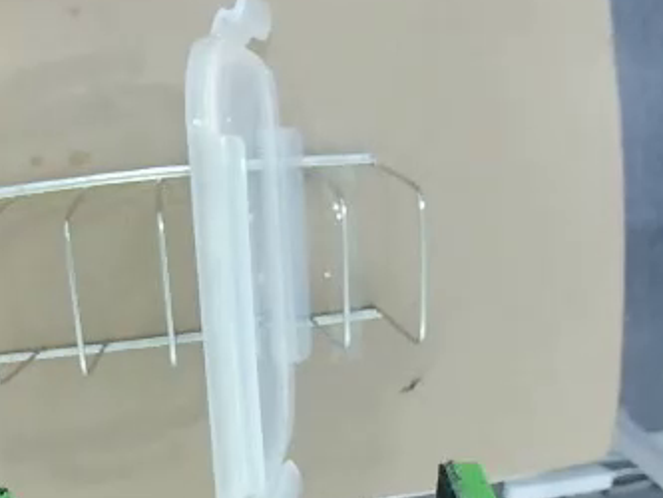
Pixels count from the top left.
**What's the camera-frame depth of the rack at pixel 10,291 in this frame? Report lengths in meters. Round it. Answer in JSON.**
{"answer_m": 0.36}

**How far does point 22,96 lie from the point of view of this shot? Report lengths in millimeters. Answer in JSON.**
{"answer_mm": 352}

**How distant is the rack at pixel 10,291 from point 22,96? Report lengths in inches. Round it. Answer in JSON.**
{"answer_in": 4}

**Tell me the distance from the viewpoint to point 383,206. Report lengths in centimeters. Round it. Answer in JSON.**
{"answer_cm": 40}

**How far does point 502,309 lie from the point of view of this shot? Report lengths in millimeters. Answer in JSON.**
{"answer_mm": 425}

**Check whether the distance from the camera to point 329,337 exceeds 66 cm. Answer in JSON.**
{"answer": false}

